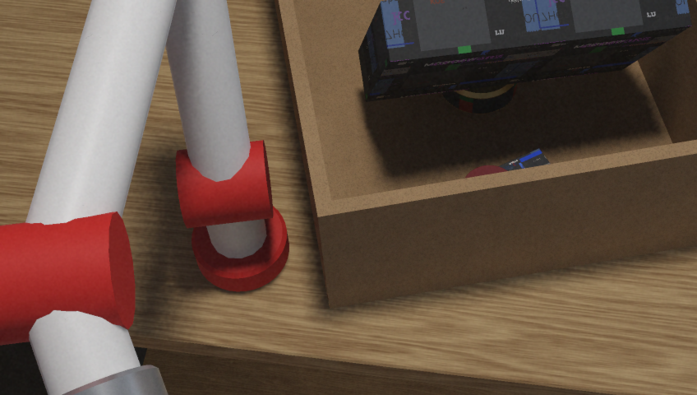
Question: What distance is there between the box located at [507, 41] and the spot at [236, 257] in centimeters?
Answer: 32.6

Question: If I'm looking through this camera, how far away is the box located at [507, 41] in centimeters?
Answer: 91.1

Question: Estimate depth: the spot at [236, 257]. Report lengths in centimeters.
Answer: 98.5

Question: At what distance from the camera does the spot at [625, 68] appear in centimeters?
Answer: 113.4

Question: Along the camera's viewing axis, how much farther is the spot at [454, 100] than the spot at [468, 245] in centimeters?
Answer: 16.6

